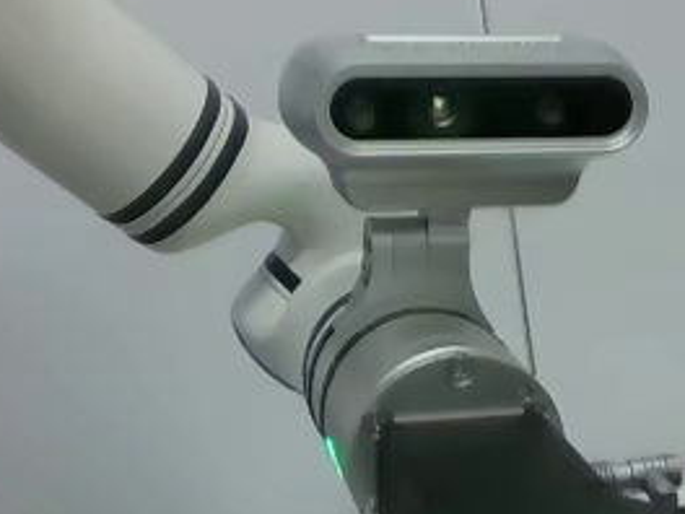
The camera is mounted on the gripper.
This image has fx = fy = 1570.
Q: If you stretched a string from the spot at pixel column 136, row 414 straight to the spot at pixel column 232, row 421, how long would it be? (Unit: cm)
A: 5.1
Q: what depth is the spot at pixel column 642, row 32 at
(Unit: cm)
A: 83.4
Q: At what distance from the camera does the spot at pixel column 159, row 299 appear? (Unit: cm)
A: 84.7
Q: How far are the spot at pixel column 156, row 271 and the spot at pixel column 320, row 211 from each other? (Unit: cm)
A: 27.5
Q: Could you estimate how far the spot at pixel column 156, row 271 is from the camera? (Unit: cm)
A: 84.5
